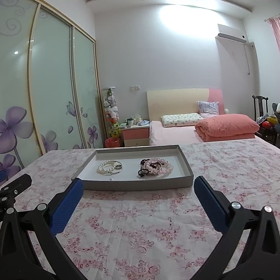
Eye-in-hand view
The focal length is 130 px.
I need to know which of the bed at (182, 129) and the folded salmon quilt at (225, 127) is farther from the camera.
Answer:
the bed
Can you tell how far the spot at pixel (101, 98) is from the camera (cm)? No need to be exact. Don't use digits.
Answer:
two hundred thirty-eight centimetres
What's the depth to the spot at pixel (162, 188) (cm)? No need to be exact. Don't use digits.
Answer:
thirty centimetres
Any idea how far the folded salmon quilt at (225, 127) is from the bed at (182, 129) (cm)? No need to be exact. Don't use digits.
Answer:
seventy-one centimetres
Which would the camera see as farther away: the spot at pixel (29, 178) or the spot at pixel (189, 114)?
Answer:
the spot at pixel (189, 114)
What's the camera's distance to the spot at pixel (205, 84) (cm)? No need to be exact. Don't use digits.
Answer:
two hundred fourteen centimetres
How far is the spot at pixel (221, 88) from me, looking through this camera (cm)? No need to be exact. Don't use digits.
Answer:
two hundred thirteen centimetres
